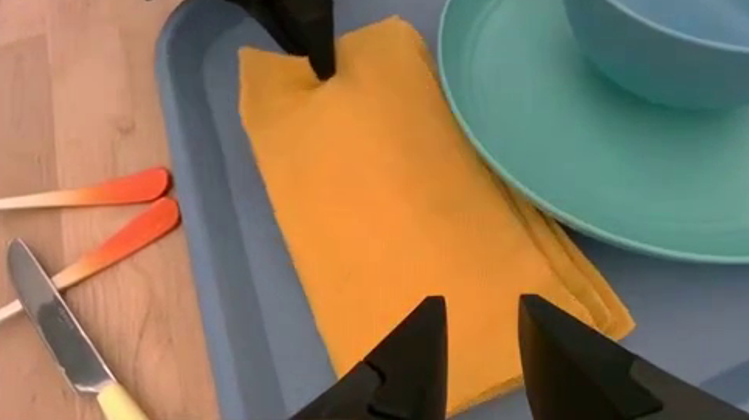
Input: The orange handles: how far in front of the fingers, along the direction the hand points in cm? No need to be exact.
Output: Something like 17 centimetres.
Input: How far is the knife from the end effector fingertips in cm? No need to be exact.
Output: 22 centimetres from the fingertips.
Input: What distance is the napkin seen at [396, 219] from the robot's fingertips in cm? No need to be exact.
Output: That's about 14 centimetres.
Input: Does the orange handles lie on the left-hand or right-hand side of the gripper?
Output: Left, as far as I can tell.
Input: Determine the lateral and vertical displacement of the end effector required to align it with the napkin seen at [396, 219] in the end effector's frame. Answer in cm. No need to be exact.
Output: Move 3 centimetres to the left and 3 centimetres down.
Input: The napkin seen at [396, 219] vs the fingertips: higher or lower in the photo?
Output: In the photo, the napkin seen at [396, 219] appears higher than the fingertips.
